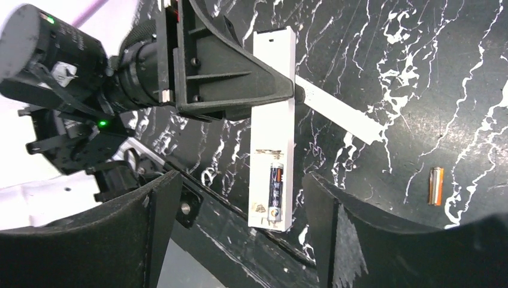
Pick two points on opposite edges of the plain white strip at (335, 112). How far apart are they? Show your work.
Physical span ≈ 2.9 cm
Edge pixels: (330, 120), (342, 102)
Span in the image = √((342 − 330)² + (120 − 102)²) = 22 px
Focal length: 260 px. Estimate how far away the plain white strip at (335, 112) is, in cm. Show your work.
Depth = focal length × physical span ÷ span in the image = 260 × 2.9 ÷ 22 = 34.3 cm
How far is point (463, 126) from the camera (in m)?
0.286
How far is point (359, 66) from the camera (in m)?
0.348
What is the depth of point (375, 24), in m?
0.340
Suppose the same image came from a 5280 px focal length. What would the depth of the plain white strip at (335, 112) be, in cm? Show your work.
Depth = focal length × physical span ÷ span in the image = 5280 × 2.9 ÷ 22 = 696.0 cm
